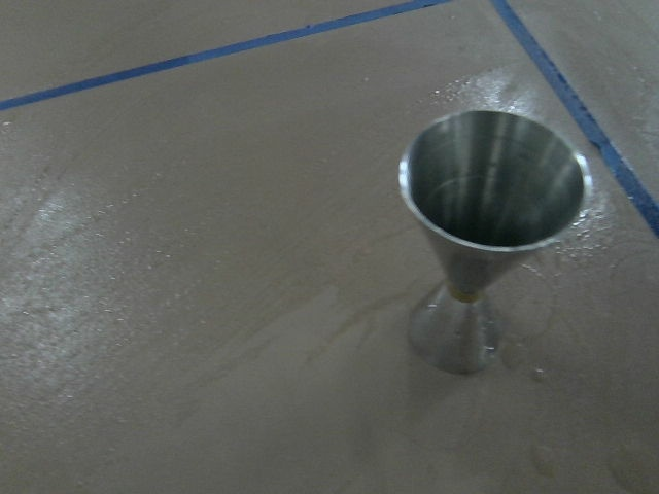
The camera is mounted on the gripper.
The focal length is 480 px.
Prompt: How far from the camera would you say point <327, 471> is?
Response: The scene depth at point <327, 471> is 203 mm.

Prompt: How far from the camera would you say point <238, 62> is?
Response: The scene depth at point <238, 62> is 340 mm.

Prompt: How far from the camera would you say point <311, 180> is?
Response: The scene depth at point <311, 180> is 281 mm.

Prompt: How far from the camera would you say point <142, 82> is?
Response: The scene depth at point <142, 82> is 341 mm.

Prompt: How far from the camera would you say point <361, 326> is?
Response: The scene depth at point <361, 326> is 233 mm.

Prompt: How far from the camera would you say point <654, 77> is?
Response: The scene depth at point <654, 77> is 290 mm.

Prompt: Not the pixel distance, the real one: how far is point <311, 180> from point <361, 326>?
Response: As the crow flies, point <311, 180> to point <361, 326> is 95 mm.

